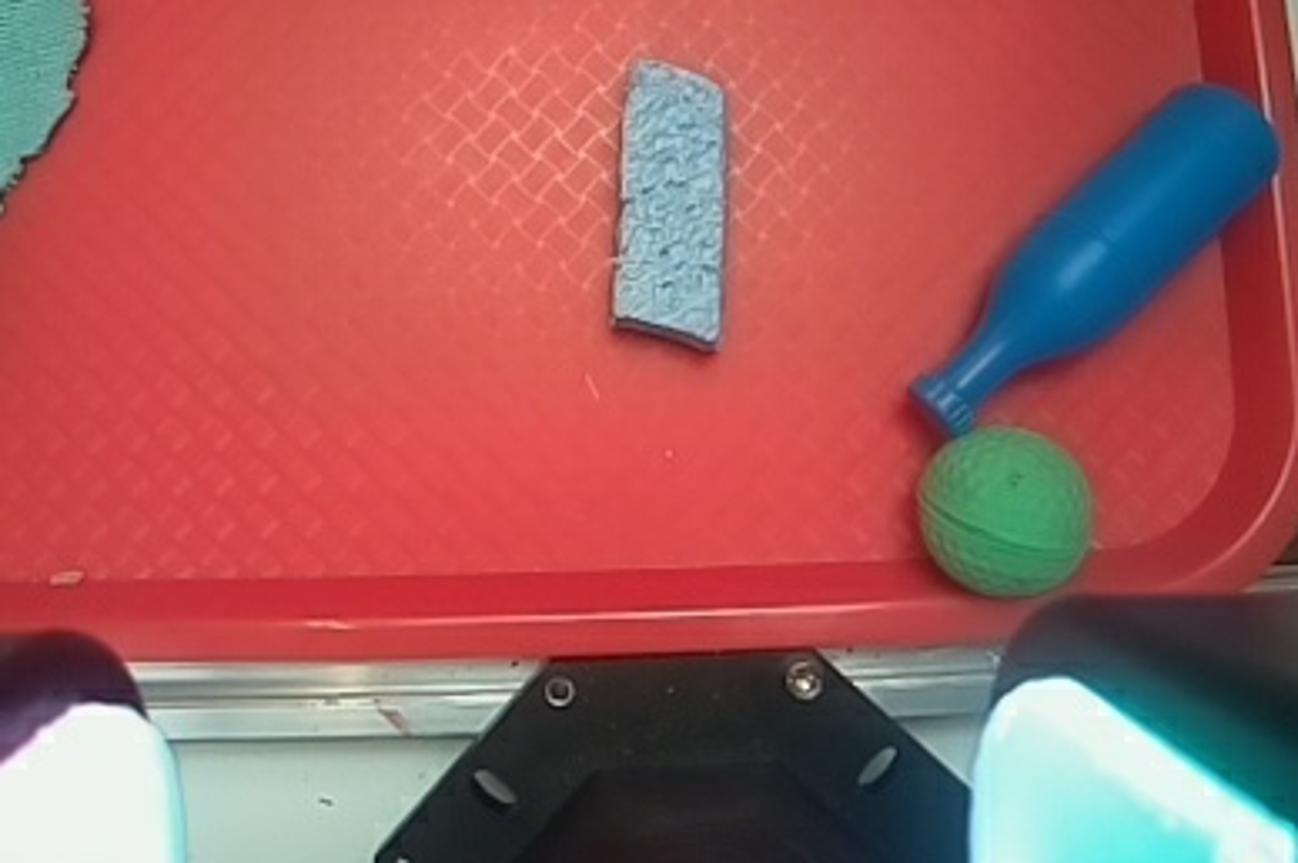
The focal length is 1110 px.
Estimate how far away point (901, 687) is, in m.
0.274
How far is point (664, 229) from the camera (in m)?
0.280
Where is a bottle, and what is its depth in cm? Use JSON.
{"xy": [1159, 202], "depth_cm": 26.1}
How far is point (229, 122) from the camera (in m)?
0.302
